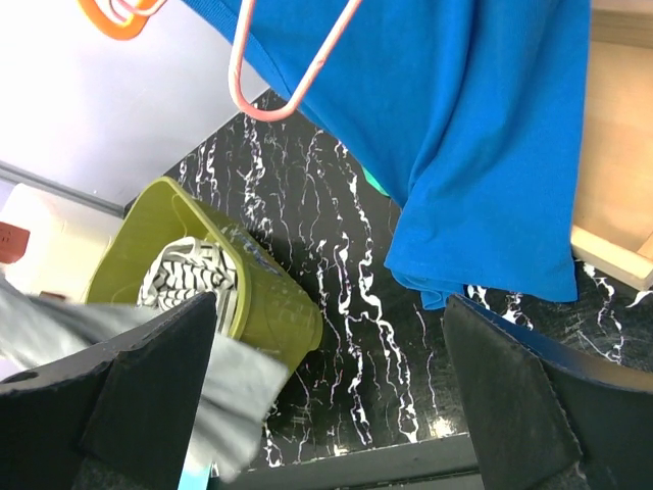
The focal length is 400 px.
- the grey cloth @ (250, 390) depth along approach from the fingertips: 7.6 centimetres.
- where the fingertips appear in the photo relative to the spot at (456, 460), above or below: Above.
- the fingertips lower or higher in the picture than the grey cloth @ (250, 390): Higher.
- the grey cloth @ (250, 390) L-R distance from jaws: Left 8.2 centimetres.
